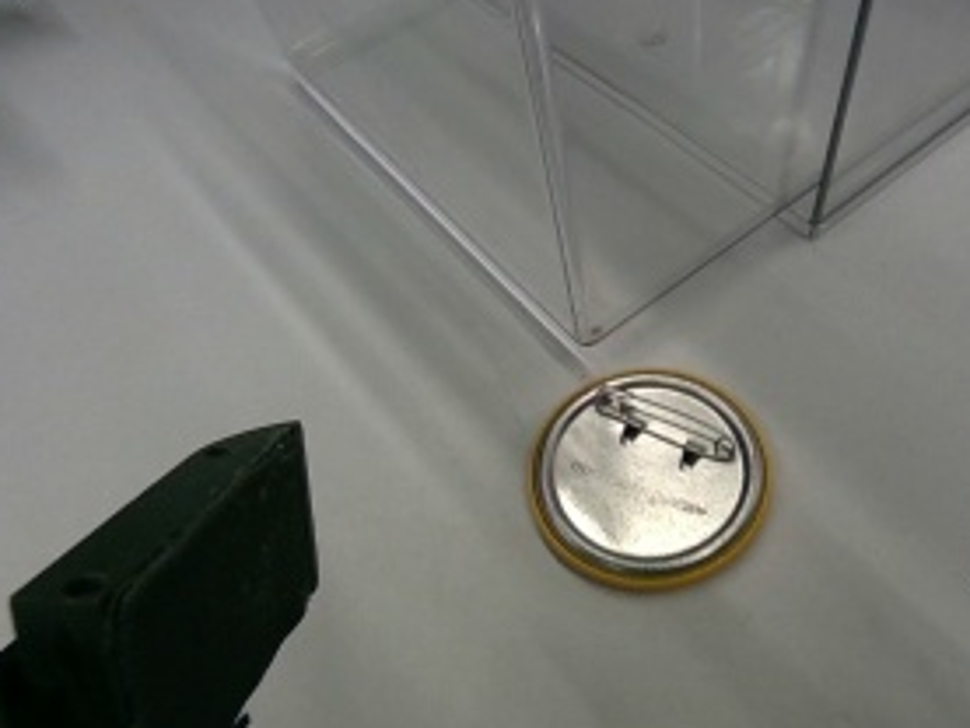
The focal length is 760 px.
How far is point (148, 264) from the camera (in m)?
0.188
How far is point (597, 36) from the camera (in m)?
0.216
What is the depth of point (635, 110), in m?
0.197
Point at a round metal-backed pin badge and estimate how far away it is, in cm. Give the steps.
Location: (649, 481)
Edge pixels: (530, 481), (768, 481)
Size in pixels = 768 - 530 = 238 px
Real size: about 4.4 cm
Distance = focal length * real size / size in pixels = 760 * 4.4 / 238 = 14.1 cm
